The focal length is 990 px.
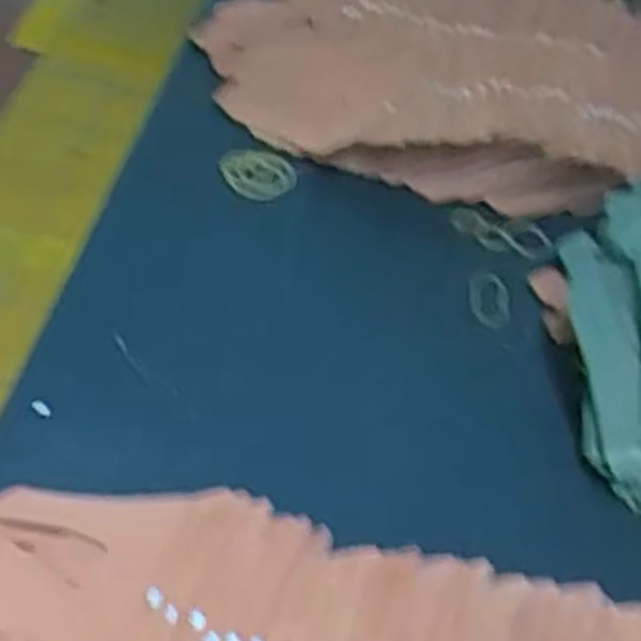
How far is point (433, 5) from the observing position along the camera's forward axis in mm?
989

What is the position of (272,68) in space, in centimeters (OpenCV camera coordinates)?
(-4.7, -24.3, 97.0)

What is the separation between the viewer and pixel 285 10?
1033mm

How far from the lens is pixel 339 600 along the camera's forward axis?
0.52m

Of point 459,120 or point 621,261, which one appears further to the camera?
point 459,120

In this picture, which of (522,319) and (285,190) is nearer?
(522,319)

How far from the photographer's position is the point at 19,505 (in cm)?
57.1

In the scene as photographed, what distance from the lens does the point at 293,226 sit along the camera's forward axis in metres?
0.84

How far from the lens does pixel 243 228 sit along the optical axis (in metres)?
0.84

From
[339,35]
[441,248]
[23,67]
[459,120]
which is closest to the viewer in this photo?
[441,248]

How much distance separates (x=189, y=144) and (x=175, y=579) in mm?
508

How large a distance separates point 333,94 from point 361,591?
1.906 ft

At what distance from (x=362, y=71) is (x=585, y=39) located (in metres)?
0.24

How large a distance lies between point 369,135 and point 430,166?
0.06 m

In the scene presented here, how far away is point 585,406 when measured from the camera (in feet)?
2.31

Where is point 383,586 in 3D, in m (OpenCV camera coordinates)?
(0.034, 0.142, 0.523)

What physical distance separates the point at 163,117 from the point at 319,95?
6.02 inches

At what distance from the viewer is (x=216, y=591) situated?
0.50m

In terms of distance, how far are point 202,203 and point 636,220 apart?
35.4cm

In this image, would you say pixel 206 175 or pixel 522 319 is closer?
pixel 522 319

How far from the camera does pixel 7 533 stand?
0.55m

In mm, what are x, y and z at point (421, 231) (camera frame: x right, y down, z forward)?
(85, -74, 843)

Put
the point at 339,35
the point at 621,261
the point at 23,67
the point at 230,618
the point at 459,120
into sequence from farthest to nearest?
the point at 23,67, the point at 339,35, the point at 459,120, the point at 621,261, the point at 230,618
